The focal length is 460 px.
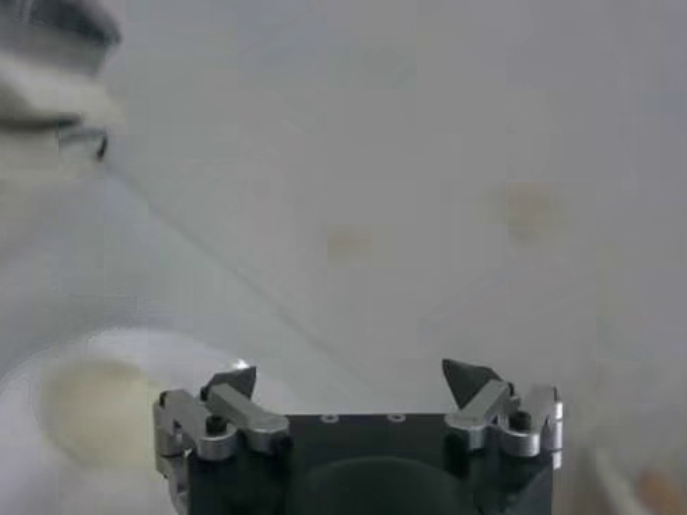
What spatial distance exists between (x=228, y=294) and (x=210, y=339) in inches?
4.24

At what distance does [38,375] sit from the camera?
1.051 feet

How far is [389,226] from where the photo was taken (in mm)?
613

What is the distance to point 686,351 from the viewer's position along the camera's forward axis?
0.58m

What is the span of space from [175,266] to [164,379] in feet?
0.65

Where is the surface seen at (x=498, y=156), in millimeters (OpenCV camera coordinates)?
(190, -124, 571)

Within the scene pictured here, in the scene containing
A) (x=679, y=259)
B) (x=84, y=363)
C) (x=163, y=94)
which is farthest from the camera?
(x=163, y=94)

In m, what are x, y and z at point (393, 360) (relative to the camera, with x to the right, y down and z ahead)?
(0.071, 0.146, 0.654)

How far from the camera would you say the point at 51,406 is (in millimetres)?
319

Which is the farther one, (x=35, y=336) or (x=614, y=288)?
(x=614, y=288)

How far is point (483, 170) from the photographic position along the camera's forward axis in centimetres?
57.7

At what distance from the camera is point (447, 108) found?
1.869 feet

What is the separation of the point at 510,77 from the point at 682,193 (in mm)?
242

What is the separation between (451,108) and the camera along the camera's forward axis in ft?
1.87

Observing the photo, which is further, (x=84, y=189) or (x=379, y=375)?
(x=379, y=375)

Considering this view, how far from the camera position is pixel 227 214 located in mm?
647

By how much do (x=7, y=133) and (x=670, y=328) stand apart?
713mm

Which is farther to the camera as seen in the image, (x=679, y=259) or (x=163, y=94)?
(x=163, y=94)

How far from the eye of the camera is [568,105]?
54.6cm

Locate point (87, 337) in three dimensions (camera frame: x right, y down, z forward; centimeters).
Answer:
(-21.1, 6.6, 37.1)

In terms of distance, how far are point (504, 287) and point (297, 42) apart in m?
0.41

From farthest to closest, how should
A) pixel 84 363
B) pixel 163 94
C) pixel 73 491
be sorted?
pixel 163 94
pixel 84 363
pixel 73 491

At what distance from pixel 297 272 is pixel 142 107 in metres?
0.32
